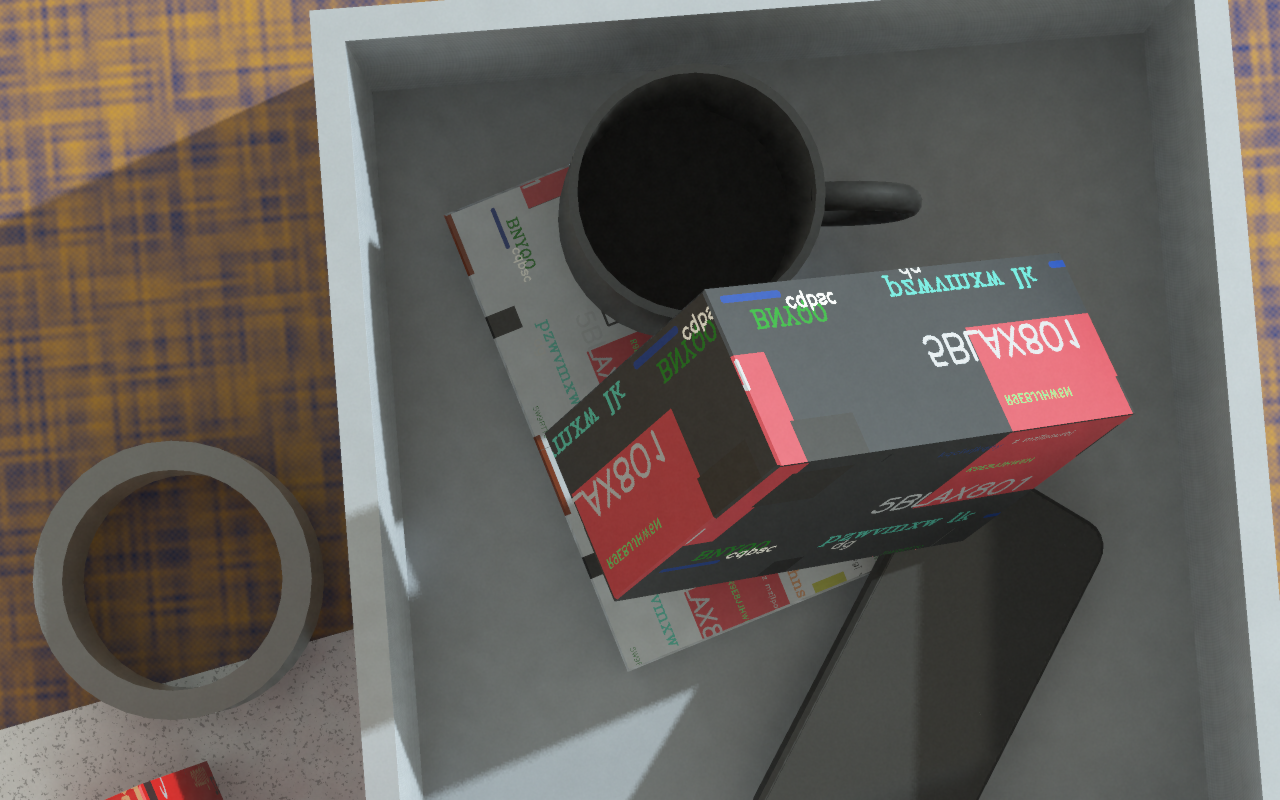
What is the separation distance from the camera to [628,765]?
128.4 centimetres

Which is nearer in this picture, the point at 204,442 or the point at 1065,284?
the point at 1065,284

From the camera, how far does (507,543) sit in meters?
1.289

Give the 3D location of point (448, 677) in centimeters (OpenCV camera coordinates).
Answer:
(-6.8, 9.9, 128.6)

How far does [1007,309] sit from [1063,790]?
20.8 centimetres

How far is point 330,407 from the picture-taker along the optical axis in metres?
1.296

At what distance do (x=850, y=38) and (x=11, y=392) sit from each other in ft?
1.069

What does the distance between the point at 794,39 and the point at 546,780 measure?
27.6cm

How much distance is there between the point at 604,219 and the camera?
124.9cm

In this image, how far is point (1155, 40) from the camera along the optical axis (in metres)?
1.271

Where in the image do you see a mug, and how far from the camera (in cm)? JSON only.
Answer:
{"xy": [701, 193], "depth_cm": 125.2}

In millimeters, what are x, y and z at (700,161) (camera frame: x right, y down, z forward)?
(21, -83, 1252)

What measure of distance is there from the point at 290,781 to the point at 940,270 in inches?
12.30

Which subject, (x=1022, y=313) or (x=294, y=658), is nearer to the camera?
(x=1022, y=313)

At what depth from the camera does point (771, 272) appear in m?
1.252

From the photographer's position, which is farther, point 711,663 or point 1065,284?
point 711,663

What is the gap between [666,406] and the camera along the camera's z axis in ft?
3.637

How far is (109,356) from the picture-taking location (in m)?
1.297

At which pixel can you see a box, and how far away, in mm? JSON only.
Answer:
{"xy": [834, 420], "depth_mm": 1094}
